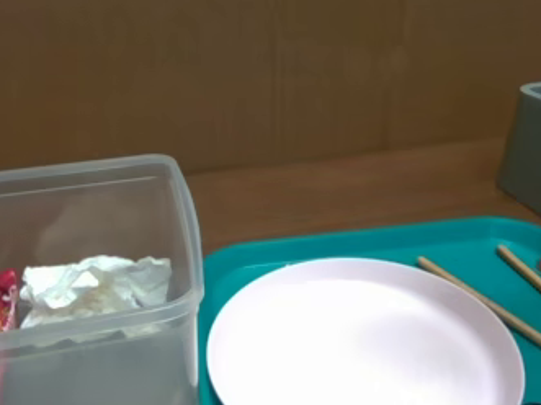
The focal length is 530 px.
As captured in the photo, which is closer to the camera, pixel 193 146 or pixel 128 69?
pixel 128 69

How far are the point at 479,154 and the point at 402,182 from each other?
0.435 feet

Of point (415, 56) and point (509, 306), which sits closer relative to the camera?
point (509, 306)

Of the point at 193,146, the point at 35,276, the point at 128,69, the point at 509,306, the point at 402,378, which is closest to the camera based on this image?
the point at 402,378

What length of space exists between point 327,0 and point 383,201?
0.22 metres

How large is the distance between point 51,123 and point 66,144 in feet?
0.09

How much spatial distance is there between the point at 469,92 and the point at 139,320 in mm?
563

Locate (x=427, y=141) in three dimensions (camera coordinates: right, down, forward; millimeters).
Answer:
(197, -76, 681)

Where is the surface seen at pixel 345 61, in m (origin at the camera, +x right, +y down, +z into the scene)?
(0.084, -0.158, 0.609)

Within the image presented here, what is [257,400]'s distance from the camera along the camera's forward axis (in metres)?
0.30

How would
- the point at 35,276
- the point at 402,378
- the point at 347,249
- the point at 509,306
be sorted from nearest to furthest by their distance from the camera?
the point at 402,378 → the point at 35,276 → the point at 509,306 → the point at 347,249

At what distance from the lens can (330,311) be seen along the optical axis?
37.6 centimetres

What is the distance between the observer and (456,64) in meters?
0.64

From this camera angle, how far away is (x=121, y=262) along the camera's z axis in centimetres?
34.4

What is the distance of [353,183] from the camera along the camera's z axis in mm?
587

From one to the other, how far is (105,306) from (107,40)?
31.6 centimetres

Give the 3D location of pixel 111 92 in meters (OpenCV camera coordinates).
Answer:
(-0.167, -0.116, 0.562)

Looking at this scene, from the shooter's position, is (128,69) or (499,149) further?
(499,149)

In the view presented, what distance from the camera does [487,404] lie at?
29.6 cm

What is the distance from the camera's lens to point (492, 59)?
0.65 metres

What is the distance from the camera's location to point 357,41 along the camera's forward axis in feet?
1.98

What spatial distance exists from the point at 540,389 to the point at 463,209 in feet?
0.80

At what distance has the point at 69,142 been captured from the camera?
575 mm
